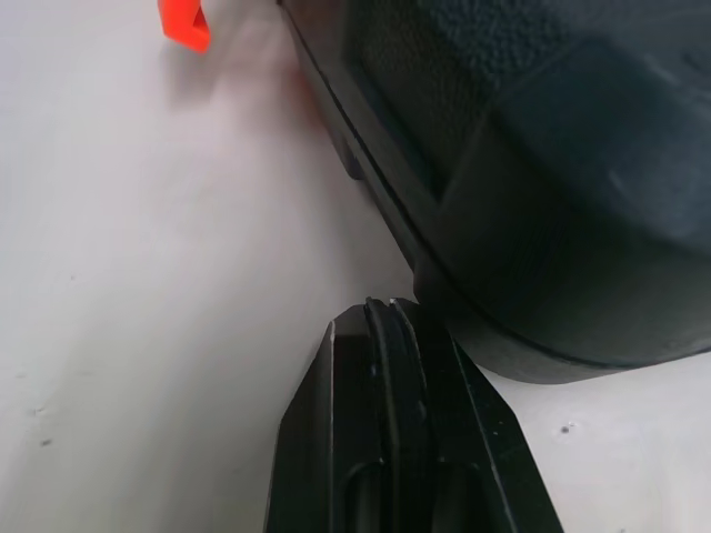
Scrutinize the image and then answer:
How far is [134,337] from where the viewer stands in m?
0.098

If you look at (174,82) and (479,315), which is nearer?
(479,315)

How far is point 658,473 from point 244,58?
153 mm

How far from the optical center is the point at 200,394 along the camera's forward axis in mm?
92

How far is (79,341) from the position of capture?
0.098 metres

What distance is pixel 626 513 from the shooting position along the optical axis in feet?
0.264

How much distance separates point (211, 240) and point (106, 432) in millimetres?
48

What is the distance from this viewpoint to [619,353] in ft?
0.215

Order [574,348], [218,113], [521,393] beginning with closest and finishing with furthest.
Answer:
[574,348] < [521,393] < [218,113]

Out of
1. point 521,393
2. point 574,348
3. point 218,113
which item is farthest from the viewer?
point 218,113

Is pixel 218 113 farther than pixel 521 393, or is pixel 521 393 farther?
pixel 218 113

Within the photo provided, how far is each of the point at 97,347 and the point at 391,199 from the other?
0.073 m

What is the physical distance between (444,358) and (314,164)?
0.070m

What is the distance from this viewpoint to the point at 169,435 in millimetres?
89

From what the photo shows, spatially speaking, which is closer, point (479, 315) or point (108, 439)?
point (479, 315)

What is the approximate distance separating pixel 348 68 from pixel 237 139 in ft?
0.185

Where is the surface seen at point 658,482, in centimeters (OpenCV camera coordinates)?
(5.8, 4.2, 8.3)

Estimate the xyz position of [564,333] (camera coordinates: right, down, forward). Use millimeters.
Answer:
(30, 10, 61)

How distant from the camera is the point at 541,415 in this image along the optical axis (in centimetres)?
8.7

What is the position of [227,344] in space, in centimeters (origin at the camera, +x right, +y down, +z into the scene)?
(-2.9, 1.8, 9.7)

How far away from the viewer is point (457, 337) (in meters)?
0.079

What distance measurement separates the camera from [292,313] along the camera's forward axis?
10.0 centimetres

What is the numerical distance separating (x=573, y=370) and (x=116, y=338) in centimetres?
9.4
